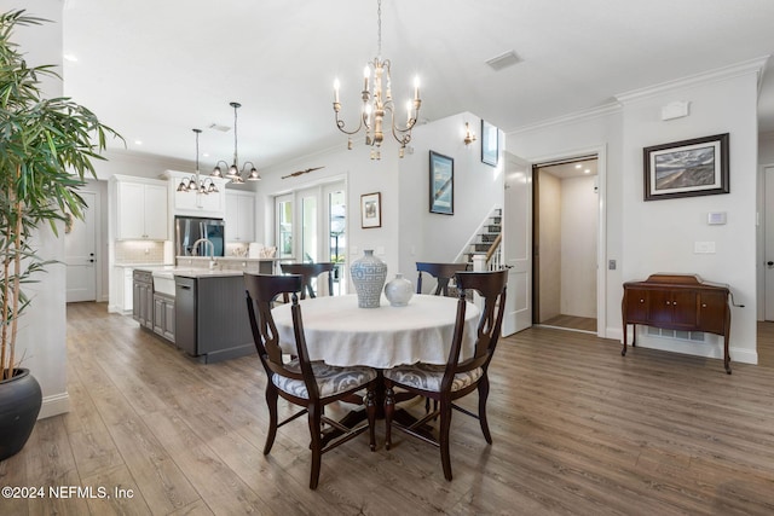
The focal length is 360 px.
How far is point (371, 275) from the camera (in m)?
2.105
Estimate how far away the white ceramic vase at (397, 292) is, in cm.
217.4
